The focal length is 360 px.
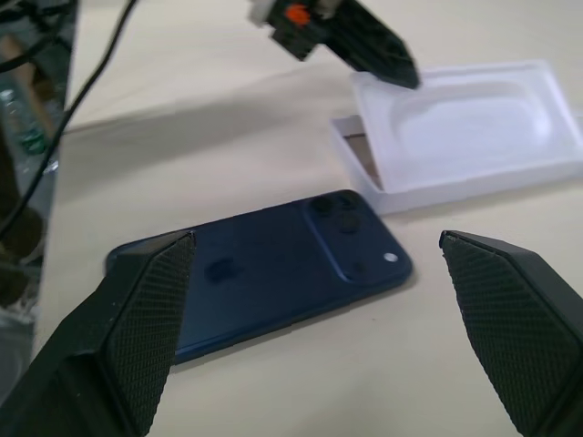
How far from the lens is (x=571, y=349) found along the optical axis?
57 millimetres

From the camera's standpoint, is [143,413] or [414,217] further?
[414,217]

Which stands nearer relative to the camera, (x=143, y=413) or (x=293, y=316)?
(x=143, y=413)

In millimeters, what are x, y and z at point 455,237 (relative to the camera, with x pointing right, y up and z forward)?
(46, -5, 99)

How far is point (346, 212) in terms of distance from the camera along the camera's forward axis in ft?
0.708

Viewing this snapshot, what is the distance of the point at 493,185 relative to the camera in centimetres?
22.9

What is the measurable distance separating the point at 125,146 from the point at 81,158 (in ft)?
0.104

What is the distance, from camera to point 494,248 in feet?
0.263

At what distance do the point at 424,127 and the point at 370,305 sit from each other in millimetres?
139

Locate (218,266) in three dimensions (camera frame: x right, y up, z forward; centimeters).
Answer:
(-3.6, -2.5, 19.0)

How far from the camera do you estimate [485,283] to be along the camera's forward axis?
3.19 inches

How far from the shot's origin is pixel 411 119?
252 mm

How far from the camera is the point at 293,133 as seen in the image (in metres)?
0.267

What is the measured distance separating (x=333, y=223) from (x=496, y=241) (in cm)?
12.6

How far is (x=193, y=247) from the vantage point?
10.5 centimetres

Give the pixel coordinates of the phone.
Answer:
(265, 268)

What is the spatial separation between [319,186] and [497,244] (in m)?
0.154

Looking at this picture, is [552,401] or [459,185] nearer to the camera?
[552,401]
